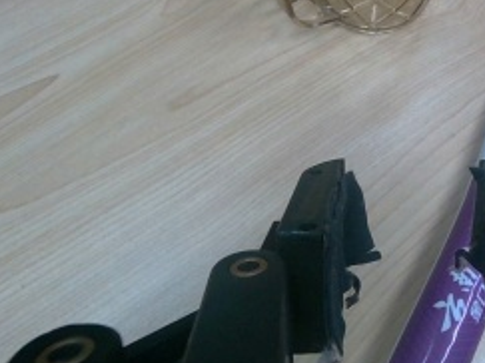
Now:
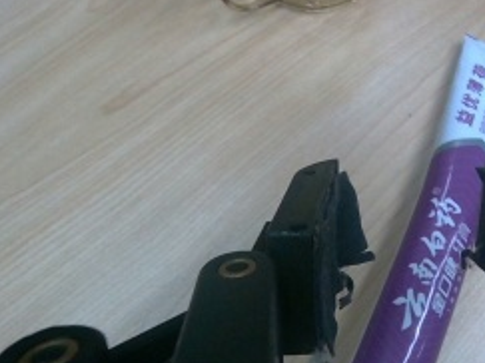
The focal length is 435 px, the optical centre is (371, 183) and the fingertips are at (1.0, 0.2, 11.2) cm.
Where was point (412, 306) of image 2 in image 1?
[451, 310]
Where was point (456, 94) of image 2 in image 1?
out of view
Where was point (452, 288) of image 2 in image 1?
out of view
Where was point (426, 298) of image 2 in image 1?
[464, 304]
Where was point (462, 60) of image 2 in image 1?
out of view
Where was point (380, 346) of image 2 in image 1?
[419, 345]
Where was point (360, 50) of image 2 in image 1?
[409, 72]
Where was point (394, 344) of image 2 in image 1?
[432, 344]
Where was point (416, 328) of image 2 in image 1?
[454, 331]
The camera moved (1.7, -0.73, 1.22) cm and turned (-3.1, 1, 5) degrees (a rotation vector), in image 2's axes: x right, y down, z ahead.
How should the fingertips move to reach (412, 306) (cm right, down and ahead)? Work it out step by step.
Match in image 1: (451, 310)
Lens distortion: small
Corrected for the turn = (451, 310) rotated by (3.1, -1, -5) degrees = (452, 278)
Disparity in x = 452 - 412 = 40 px
Pixels from centre = 452 - 371 = 81 px
Depth = (focal length * move right - pixels from centre * move ahead) / disparity = (435 * 1.7 - 81 * 1.22) / 40 = (739.5 - 98.82) / 40 = 640.68 / 40 = 16.0 cm
Right of the camera = (x - centre x) * depth / focal length = (412 - 371) * 16.0 / 435 = 1.5 cm
Down from the camera = (y - centre y) * depth / focal length = (306 - 183) * 16.0 / 435 = 4.5 cm
From the fingertips = (right, down, depth) - fingertips = (1.5, 4.5, 16.0) - (1.0, 0.2, 11.2) = (0.5, 4.3, 4.8) cm
If I closed now, would that point be between the fingertips? no
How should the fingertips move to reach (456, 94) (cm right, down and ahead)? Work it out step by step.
Match in image 1: out of view, so can't triangulate
Depth ≈ 20.1 cm
Right of the camera = (x - centre x) * depth / focal length = (456 - 371) * 20.1 / 435 = 3.9 cm
Down from the camera = (y - centre y) * depth / focal length = (94 - 183) * 20.1 / 435 = -4.1 cm
From the fingertips = (right, down, depth) - fingertips = (3.9, -4.1, 20.1) - (1.0, 0.2, 11.2) = (2.9, -4.3, 8.9) cm
If I closed now, would that point be between the fingertips? no
